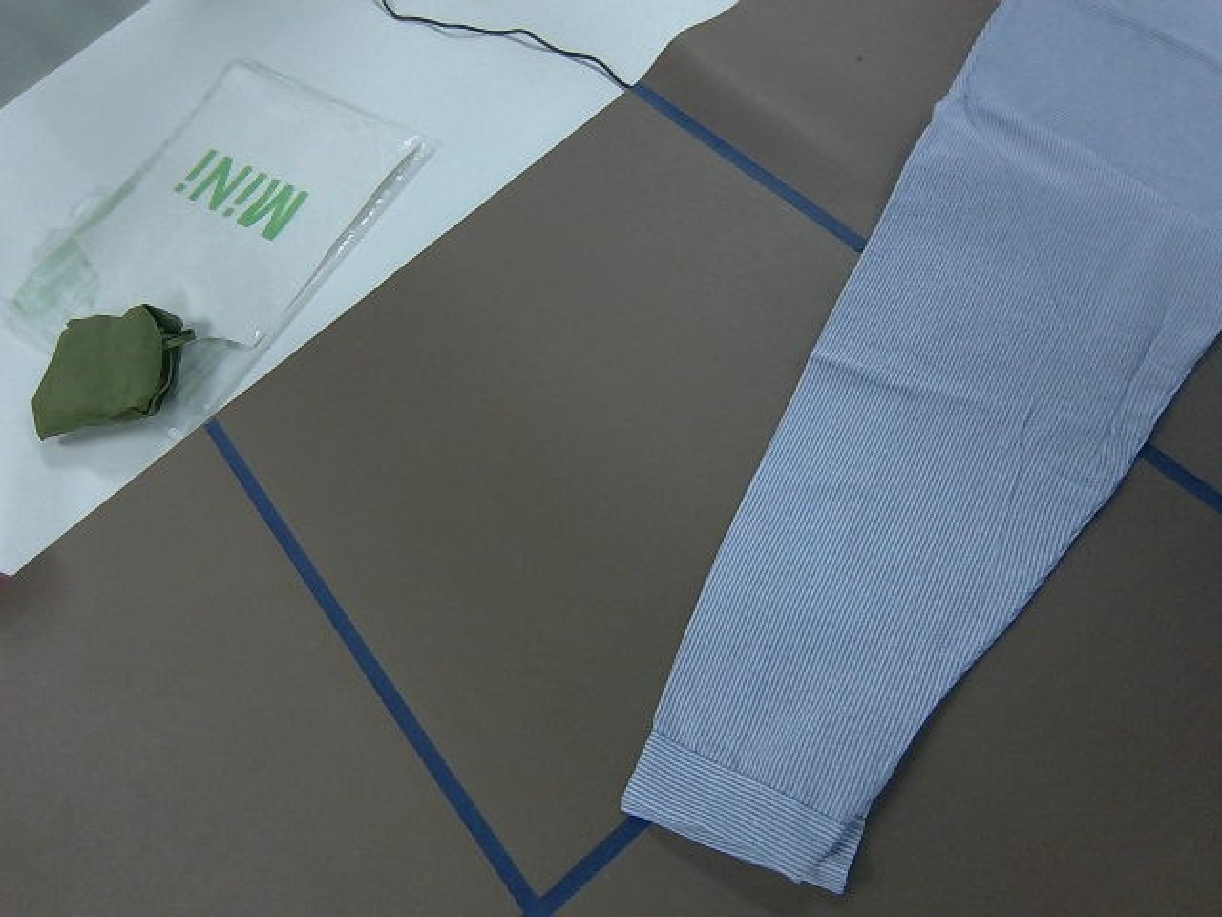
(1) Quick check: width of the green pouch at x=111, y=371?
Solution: ~12.3 cm.
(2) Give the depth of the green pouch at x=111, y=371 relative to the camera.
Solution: ~75.5 cm.
